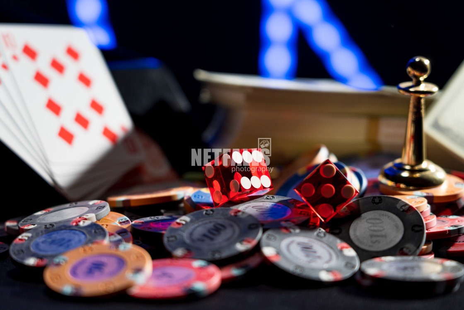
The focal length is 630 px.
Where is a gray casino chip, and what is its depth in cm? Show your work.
Location: (310, 254)
Edge pixels: (261, 240), (358, 267)
Apparent span = √((358 - 261)² + (267 - 240)²) = 101 px
True span ≈ 4.0 cm
Depth = focal length × true span / apparent span = 630 × 4.0 / 101 = 25.0 cm
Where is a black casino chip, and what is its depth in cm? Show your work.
Location: (380, 227)
Edge pixels: (330, 223), (425, 232)
Apparent span = √((425 - 330)² + (232 - 223)²) = 95 px
True span ≈ 4.0 cm
Depth = focal length × true span / apparent span = 630 × 4.0 / 95 = 26.5 cm
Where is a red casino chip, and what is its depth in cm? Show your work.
Location: (178, 279)
Edge pixels: (127, 291), (220, 273)
Apparent span = √((220 - 127)² + (291 - 273)²) = 95 px
True span ≈ 3.5 cm
Depth = focal length × true span / apparent span = 630 × 3.5 / 95 = 23.2 cm
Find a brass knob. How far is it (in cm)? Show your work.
Location: (414, 135)
Edge pixels: (411, 189), (419, 55)
Apparent span = √((419 - 411)² + (189 - 55)²) = 134 px
True span ≈ 6.7 cm
Depth = focal length × true span / apparent span = 630 × 6.7 / 134 = 31.5 cm
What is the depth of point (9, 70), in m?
0.366
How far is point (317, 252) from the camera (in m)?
0.250
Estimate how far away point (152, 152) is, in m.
0.421
